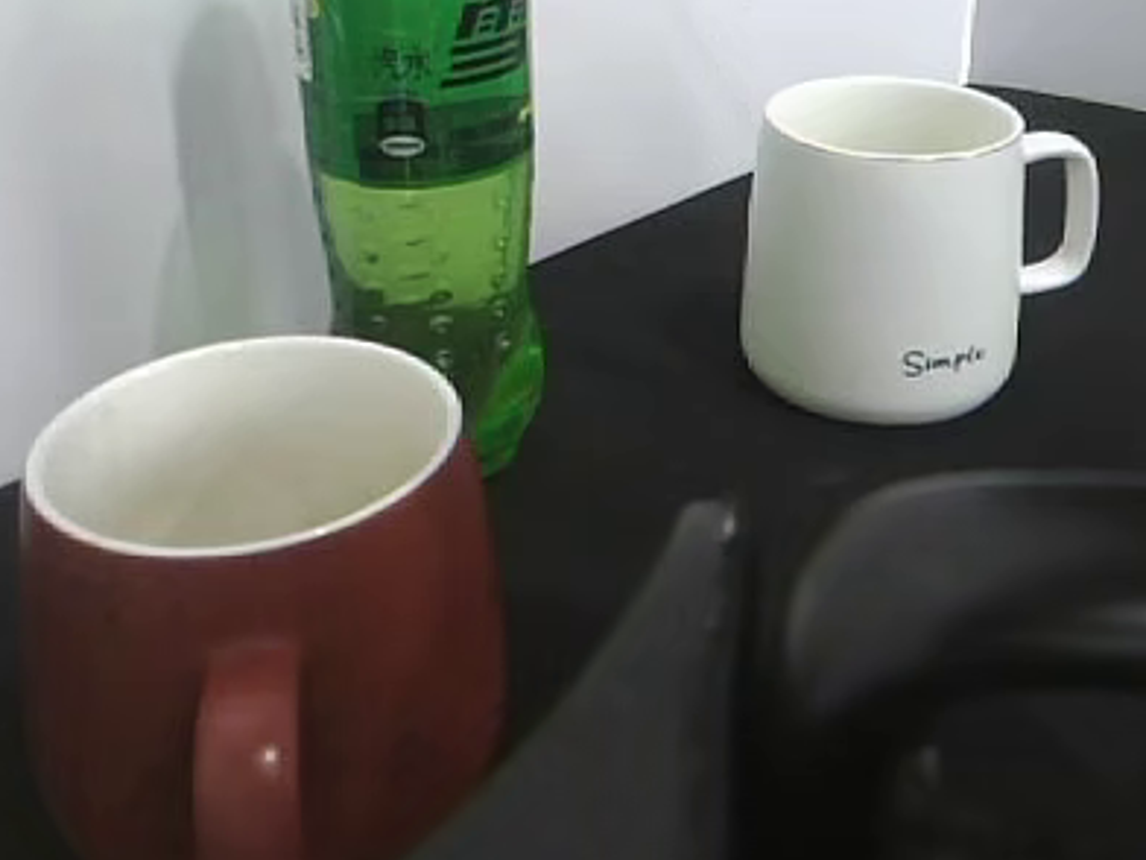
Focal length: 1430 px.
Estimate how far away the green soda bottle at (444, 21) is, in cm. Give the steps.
Actual span ≈ 5.8 cm
Endpoints: (300, 26), (530, 19)
Apparent span = √((530 - 300)² + (26 - 19)²) = 230 px
Distance = focal length · actual span / apparent span = 1430 · 5.8 / 230 = 36.1 cm
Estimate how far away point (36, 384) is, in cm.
40.9
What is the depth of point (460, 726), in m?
0.281
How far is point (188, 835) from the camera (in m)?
0.251
